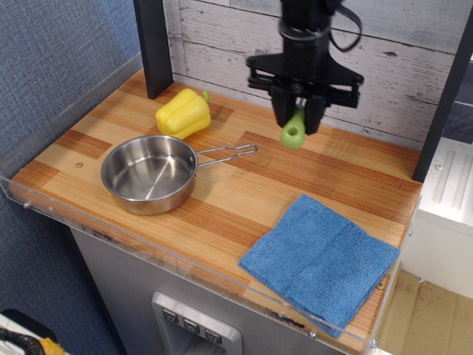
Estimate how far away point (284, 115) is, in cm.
41.7
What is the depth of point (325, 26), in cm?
34.4
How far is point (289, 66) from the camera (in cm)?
37.5
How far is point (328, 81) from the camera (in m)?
0.374
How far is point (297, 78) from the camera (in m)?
0.379
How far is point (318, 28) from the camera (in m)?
0.343
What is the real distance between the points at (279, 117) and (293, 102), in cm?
2.3
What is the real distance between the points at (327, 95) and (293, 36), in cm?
6.7
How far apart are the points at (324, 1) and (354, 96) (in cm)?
9.3
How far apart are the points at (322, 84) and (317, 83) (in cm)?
1.2
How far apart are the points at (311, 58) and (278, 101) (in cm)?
5.7
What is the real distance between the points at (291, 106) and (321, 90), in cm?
4.8
